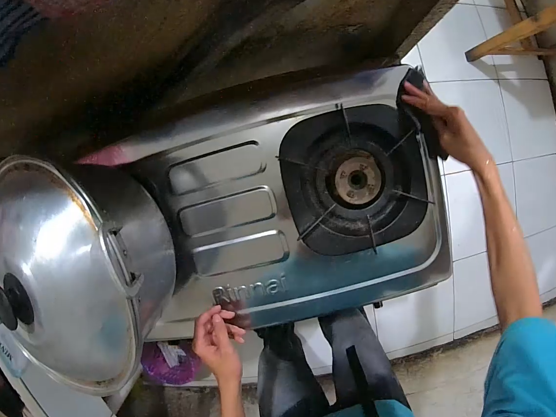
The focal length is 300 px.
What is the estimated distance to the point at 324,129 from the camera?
435 mm

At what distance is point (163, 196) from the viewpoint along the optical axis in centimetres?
46.3

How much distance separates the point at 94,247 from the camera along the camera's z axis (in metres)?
0.253

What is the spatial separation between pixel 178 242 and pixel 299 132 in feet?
0.871

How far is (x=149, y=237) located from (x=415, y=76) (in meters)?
0.453

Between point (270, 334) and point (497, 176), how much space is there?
0.867 m

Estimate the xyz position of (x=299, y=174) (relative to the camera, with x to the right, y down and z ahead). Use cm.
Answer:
(3.1, -5.1, 44.5)

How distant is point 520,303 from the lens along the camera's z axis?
0.283m

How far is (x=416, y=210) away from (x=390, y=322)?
0.956 metres

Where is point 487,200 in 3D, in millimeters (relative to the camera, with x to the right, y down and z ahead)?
(289, -12, 344)

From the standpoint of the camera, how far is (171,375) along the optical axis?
1114 mm

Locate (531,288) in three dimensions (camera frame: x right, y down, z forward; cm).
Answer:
(33.2, 10.9, 28.1)

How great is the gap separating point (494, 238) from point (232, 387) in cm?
44.9

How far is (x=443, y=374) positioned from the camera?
3.328 feet

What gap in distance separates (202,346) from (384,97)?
1.602ft

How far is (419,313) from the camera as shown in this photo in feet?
3.839

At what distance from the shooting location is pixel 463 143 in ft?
1.167

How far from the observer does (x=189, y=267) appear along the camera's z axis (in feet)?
1.621
